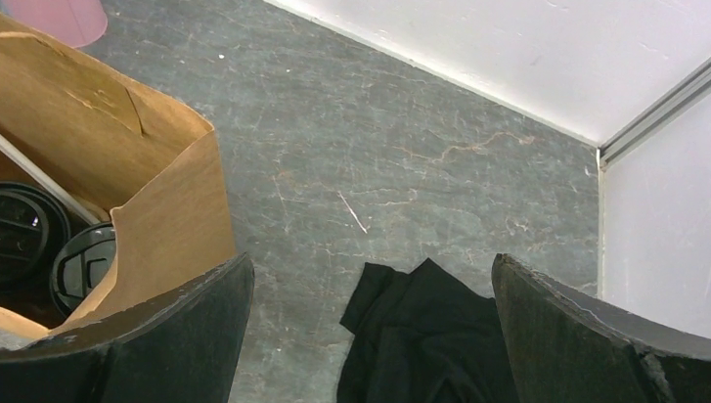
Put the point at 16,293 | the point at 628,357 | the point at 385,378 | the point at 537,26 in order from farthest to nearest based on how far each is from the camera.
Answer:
the point at 537,26
the point at 385,378
the point at 16,293
the point at 628,357

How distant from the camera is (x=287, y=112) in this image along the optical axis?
616mm

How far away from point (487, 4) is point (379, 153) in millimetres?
279

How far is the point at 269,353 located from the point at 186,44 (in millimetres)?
460

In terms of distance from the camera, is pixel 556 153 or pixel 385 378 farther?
pixel 556 153

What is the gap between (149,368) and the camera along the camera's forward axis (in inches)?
3.20

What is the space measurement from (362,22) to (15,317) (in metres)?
0.68

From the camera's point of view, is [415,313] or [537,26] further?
[537,26]

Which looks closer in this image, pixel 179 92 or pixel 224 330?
pixel 224 330

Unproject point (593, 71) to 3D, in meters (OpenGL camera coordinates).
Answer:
(0.380, 0.207, -0.658)

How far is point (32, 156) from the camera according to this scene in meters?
0.38

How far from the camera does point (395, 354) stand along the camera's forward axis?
0.44 metres

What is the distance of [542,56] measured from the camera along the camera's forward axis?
66.7 cm

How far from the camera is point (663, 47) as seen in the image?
23.43 inches

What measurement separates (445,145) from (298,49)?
277 millimetres

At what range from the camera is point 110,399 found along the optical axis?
70 mm

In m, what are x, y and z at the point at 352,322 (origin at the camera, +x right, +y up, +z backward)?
(-0.003, -0.140, -0.486)

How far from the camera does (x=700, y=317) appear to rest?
1.512ft

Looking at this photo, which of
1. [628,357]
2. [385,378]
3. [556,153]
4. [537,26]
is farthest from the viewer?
[556,153]

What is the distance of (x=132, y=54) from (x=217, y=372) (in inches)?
24.25

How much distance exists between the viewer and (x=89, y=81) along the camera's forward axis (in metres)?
0.23

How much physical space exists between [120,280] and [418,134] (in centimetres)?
52.8

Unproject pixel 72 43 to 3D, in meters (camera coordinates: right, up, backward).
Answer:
(-0.376, 0.210, -0.585)
